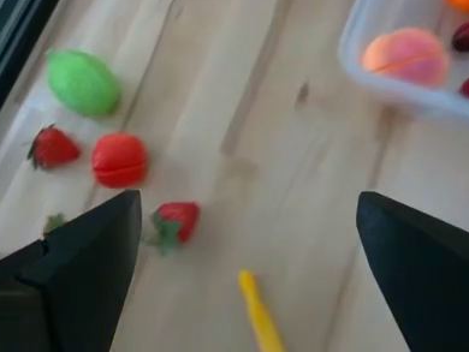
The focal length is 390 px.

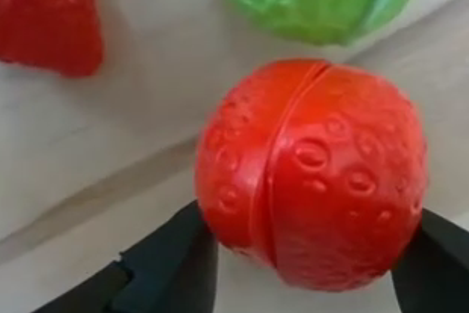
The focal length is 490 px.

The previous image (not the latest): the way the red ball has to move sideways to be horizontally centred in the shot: right.
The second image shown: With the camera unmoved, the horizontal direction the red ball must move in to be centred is left.
